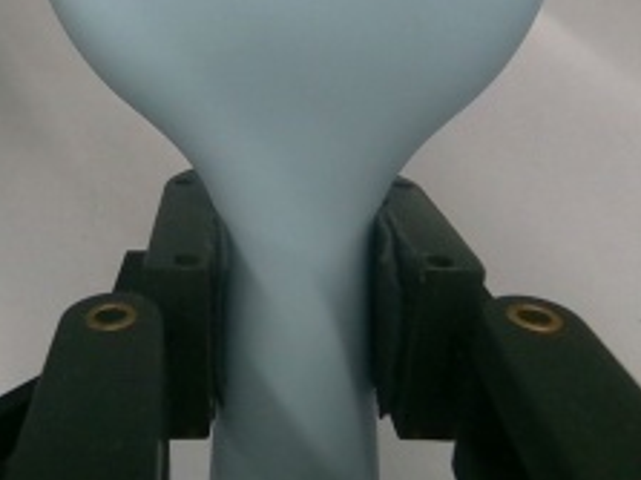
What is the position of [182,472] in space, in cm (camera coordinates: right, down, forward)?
(-3.4, 5.6, 15.1)

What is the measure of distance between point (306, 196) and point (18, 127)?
0.482ft

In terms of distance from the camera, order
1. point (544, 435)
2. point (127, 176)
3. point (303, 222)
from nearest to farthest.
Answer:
point (544, 435), point (303, 222), point (127, 176)

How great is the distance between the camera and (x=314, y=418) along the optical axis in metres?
0.084

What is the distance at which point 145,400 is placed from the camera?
0.195 feet

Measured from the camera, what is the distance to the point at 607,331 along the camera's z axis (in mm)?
177

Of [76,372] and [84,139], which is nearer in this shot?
[76,372]

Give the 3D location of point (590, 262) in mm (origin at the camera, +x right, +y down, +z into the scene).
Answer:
(74, 6, 184)

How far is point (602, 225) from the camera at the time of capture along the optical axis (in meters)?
0.190

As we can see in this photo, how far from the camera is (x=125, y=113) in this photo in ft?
0.634

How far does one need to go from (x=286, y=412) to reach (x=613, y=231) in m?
0.139

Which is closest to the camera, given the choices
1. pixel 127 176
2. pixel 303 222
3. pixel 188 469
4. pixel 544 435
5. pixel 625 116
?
pixel 544 435

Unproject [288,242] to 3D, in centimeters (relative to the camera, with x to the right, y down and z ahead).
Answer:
(-0.4, 0.0, 8.0)

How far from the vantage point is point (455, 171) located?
19.3 centimetres

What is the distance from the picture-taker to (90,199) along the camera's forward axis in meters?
0.180

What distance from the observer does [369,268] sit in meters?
0.088

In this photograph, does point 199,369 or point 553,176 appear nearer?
point 199,369

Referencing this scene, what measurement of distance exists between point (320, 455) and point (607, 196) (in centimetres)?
14.4

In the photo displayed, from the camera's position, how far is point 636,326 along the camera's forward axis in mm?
178

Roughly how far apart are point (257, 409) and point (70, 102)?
14.7cm

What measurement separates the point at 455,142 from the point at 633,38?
0.250 feet

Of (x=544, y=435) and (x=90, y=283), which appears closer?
(x=544, y=435)
